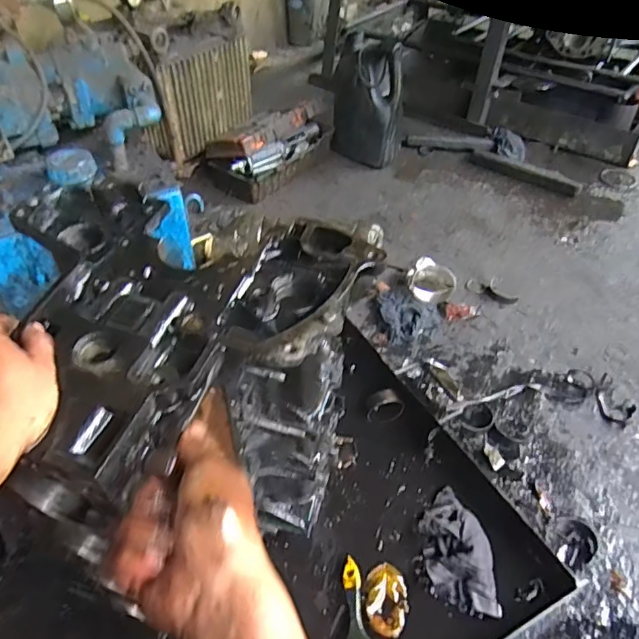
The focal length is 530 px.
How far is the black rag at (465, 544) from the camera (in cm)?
76.2
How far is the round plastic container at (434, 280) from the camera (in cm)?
119.8
